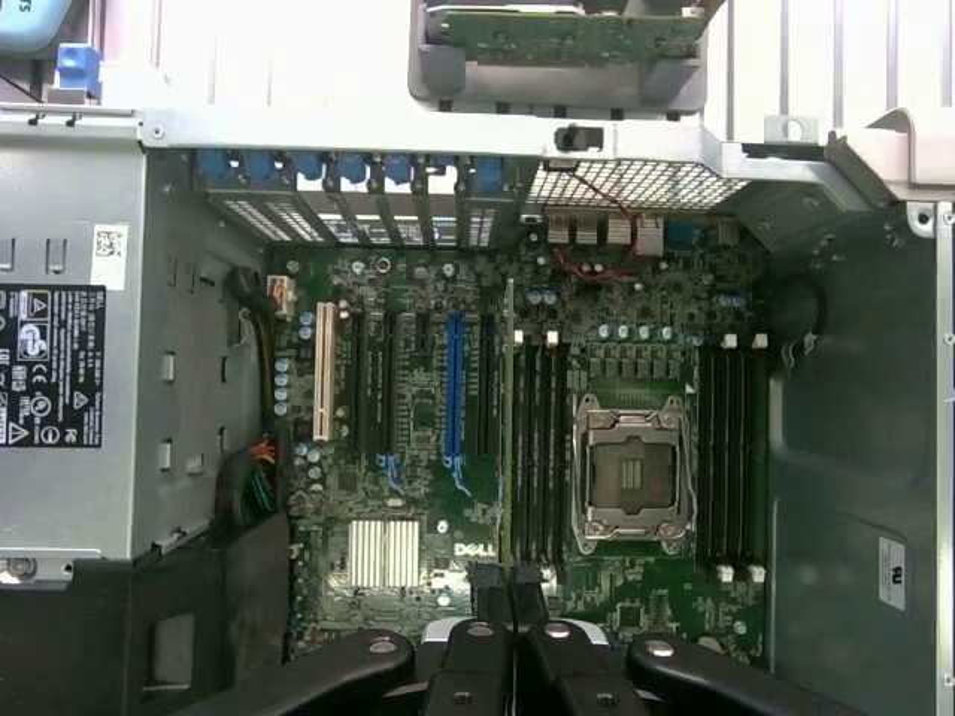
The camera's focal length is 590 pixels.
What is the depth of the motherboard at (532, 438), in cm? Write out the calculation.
True size ≈ 30.5 cm
Opposite edges: (294, 436), (764, 440)
Size in the image = √((764 − 294)² + (440 − 436)²) = 470 px
Distance from the camera = focal length × true size / size in the image = 590 × 30.5 / 470 = 38.3 cm
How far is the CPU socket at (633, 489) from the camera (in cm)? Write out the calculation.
True size ≈ 8.3 cm
Opposite edges: (633, 409), (633, 539)
Size in the image = 539 − 409 = 130 px
Distance from the camera = focal length × true size / size in the image = 590 × 8.3 / 130 = 37.7 cm
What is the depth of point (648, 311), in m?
0.38
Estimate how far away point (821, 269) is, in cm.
33.1
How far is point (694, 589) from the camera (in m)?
0.38
